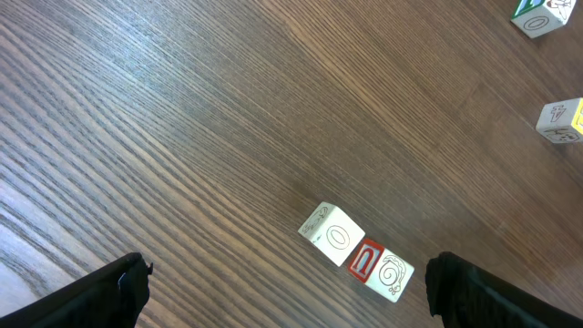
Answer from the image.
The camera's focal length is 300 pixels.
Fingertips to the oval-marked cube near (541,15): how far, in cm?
About 32.4 cm.
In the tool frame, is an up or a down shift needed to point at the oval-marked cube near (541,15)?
Up.
